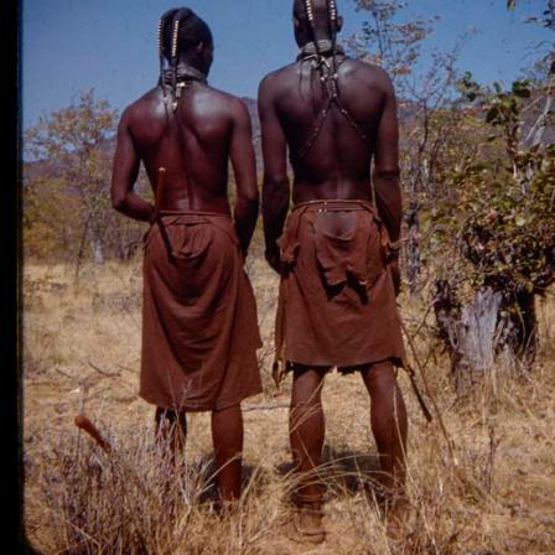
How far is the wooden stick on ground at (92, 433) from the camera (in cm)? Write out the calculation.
Endpoints: (75, 416), (110, 449)
True size: about 17.3 cm
Apparent size = sqrt((110 - 75)^2 + (449 - 416)^2) = 48 px
Focal length: about 680 px
Depth = focal length * true size / apparent size = 680 * 17.3 / 48 = 245.1 cm
